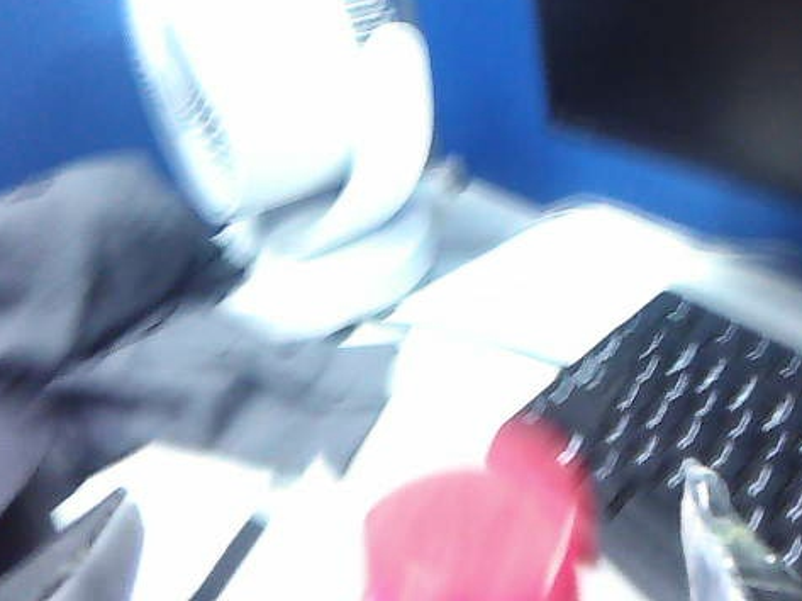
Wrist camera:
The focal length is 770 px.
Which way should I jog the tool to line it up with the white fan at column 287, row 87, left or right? That's left.
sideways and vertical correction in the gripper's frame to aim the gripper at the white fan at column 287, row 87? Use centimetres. Move 12.8 cm left and 12.5 cm down.
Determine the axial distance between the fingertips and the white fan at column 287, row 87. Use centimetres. Approx. 40.3 cm.
